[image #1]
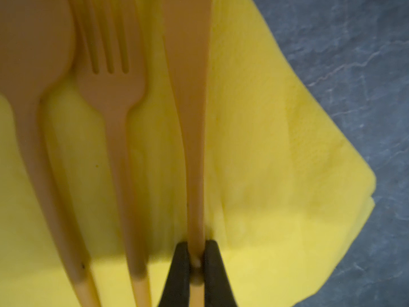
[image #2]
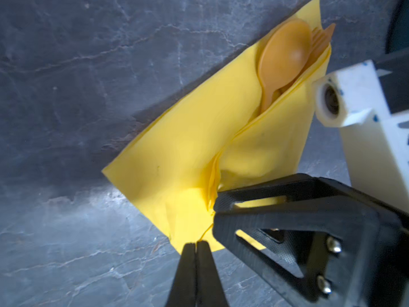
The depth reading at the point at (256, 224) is 11.6 cm.
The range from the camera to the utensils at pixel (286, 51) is 14.1 cm.
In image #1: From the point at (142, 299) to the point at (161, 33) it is 11.8 cm.
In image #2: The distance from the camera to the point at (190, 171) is 13.6 cm.
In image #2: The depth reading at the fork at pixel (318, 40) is 15.5 cm.
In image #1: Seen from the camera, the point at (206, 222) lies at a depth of 9.9 cm.
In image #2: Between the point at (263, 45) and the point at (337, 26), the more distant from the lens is the point at (337, 26).
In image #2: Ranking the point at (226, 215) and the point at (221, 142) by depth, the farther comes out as the point at (221, 142).
